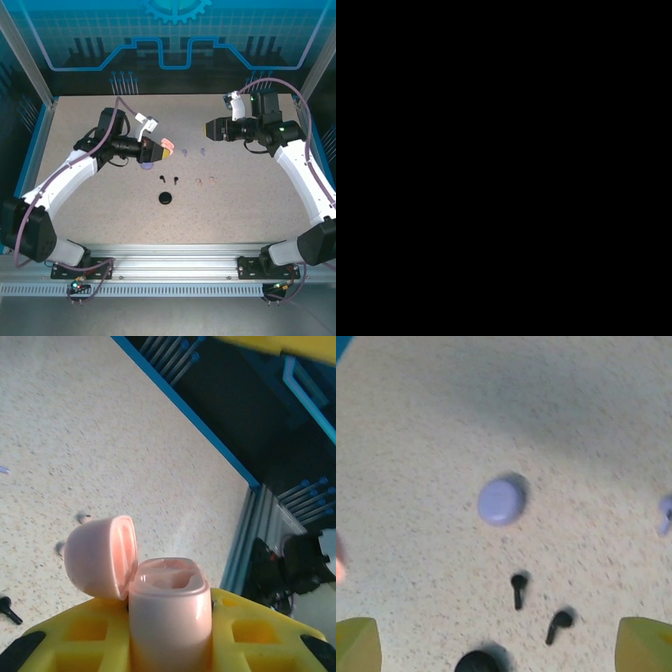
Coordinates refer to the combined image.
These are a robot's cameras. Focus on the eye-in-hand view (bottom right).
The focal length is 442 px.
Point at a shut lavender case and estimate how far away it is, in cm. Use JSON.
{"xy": [500, 500], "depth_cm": 43.9}
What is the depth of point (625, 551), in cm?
37.8
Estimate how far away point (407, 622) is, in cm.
46.1
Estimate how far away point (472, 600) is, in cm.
43.3
